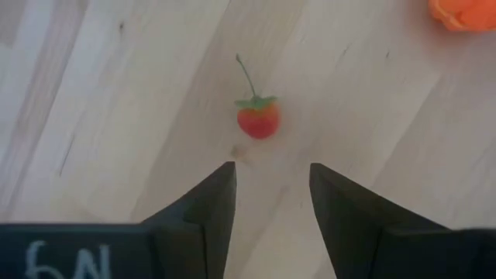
From the viewpoint of this photo, the orange ball at (466,15) is five inches away.
Seen from the hand camera, aiming at the small red green-topped fruit at (259,115) calls for a shift up.
With respect to the fingers, the orange ball at (466,15) is located on the right.
